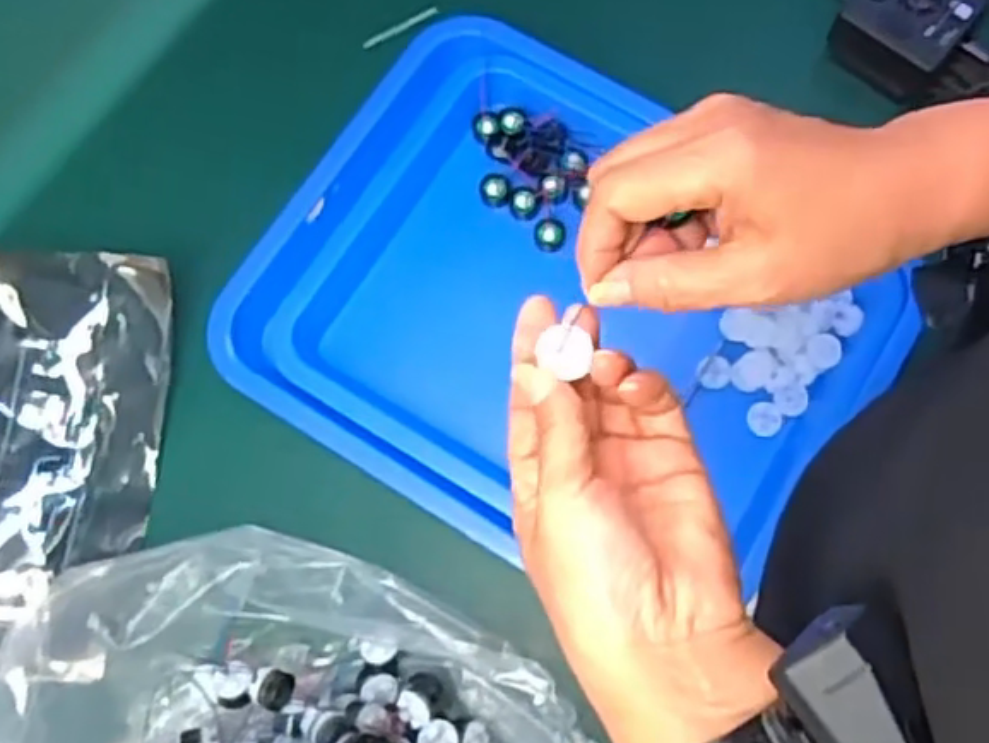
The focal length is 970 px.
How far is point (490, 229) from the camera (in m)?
0.590
